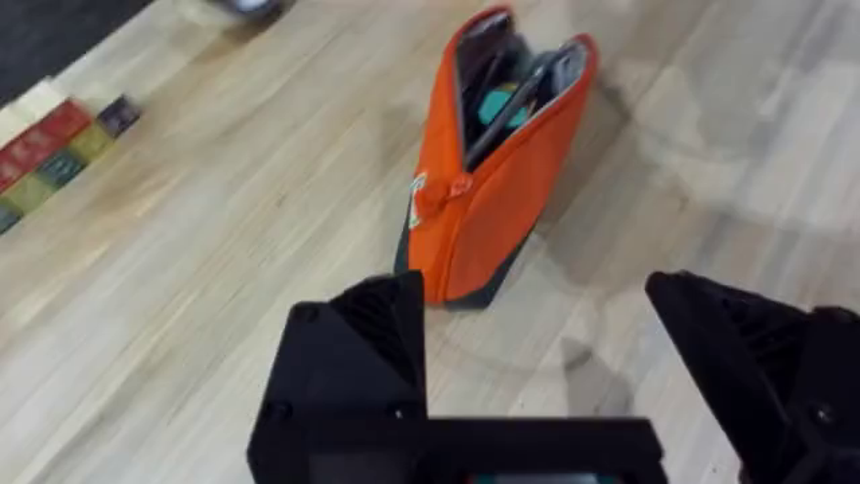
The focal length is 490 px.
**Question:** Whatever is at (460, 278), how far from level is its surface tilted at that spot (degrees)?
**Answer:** around 65 degrees

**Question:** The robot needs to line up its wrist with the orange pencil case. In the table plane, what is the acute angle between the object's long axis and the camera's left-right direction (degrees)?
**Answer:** around 65 degrees

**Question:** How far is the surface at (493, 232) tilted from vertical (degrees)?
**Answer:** around 25 degrees

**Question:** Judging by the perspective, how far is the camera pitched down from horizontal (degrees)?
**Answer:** around 66 degrees

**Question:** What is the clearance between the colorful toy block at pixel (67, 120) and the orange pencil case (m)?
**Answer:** around 0.263 m

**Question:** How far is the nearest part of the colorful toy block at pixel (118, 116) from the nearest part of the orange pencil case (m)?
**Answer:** around 0.259 m

